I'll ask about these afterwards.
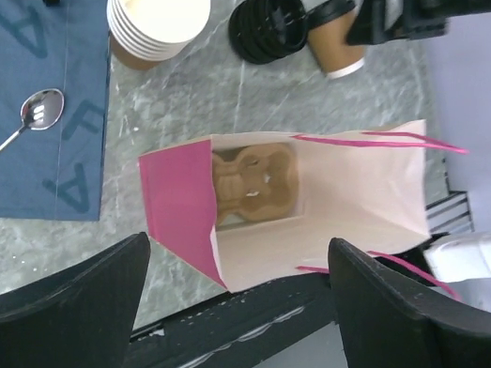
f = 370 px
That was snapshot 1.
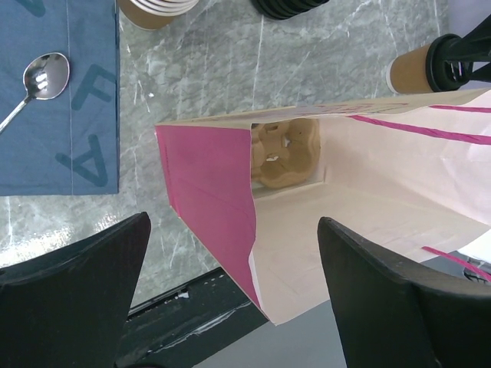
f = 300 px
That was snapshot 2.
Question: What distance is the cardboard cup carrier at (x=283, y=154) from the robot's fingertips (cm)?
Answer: approximately 32cm

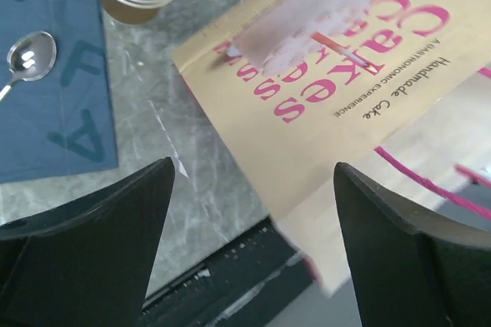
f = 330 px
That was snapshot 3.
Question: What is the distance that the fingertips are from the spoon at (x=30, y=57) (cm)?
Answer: approximately 31cm

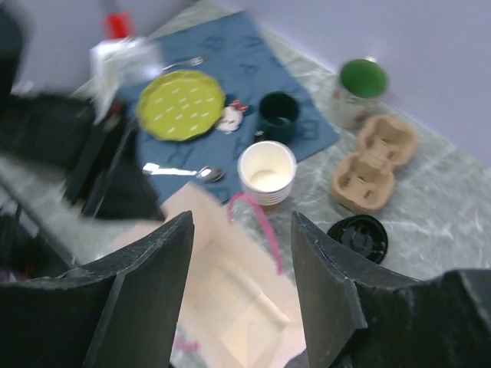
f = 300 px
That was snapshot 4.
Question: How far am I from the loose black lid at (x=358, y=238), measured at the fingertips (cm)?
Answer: approximately 42cm

